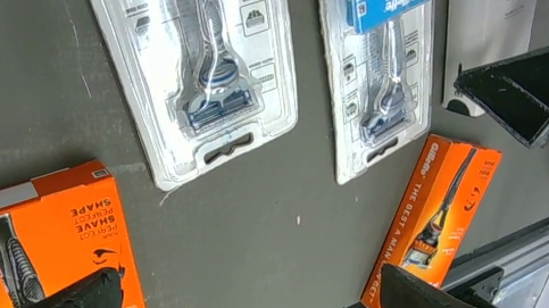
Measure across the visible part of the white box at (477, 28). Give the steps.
Real size ≈ 6.3 cm
Edge pixels: (448, 27), (530, 32)
Size in the image = √((530 - 448)² + (32 - 27)²) = 82 px
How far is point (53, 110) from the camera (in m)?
0.208
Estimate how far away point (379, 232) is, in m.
0.411
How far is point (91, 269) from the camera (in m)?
0.230
